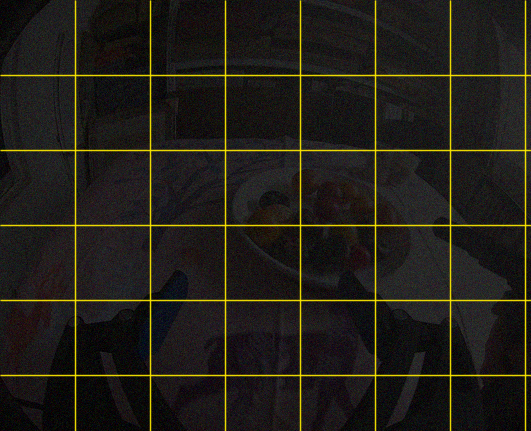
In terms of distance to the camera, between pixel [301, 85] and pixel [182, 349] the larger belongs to pixel [301, 85].
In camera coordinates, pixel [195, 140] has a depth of 54.7 cm.
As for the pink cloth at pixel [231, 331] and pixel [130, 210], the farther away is pixel [130, 210].
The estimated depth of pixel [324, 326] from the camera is 17.0 cm.
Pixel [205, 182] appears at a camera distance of 35.9 cm.
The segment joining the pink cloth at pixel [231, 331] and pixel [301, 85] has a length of 125.9 cm.
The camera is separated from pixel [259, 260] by 23.1 cm.
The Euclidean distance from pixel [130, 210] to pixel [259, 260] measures 22.8 cm.
